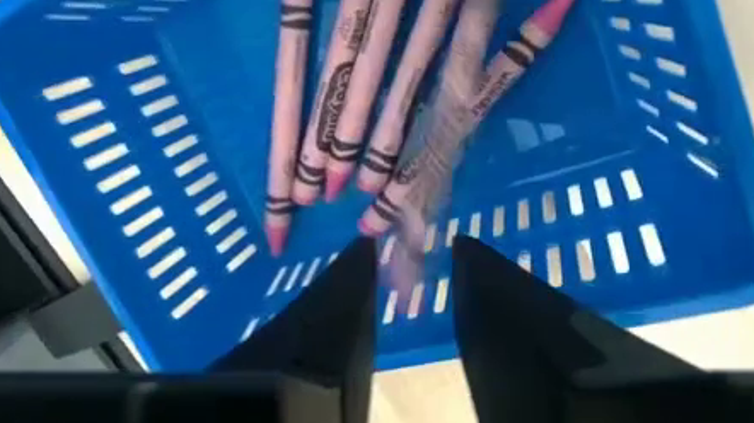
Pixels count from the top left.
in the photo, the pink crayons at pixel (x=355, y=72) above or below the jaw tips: above
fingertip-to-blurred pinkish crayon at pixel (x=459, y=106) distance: 5.3 cm
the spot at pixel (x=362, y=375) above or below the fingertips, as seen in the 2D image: below
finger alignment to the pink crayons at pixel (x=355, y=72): left: 1.4 cm / up: 2.5 cm
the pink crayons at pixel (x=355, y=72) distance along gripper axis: 5.5 cm
